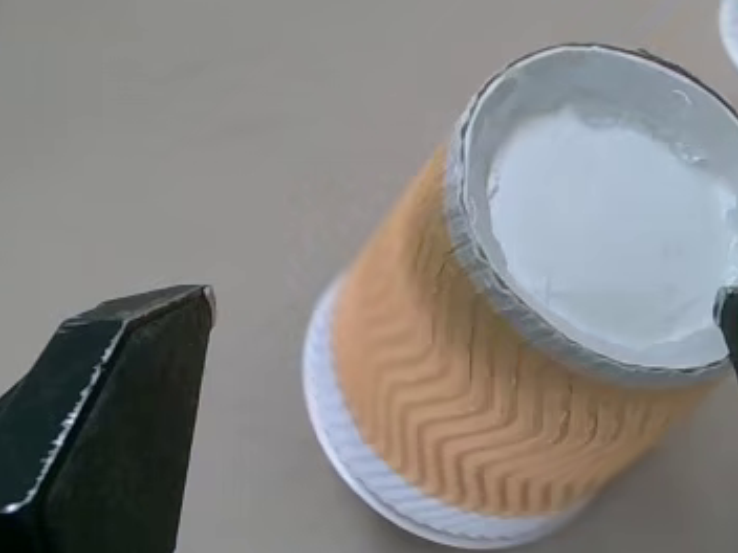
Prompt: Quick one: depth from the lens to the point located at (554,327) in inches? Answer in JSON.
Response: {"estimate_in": 4.8}

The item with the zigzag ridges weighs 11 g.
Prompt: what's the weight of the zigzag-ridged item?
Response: 11 g

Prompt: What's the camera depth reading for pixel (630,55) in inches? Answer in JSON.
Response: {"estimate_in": 5.2}

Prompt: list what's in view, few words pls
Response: paper cup, two gripper jaws, plain surface, bit of something white in the corner

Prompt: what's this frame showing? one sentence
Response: A wrist-cam view of a paper cup with a ridged sleeve standing upside down on a plain surface, between dark gripper jaws.

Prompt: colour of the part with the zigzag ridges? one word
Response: Orange

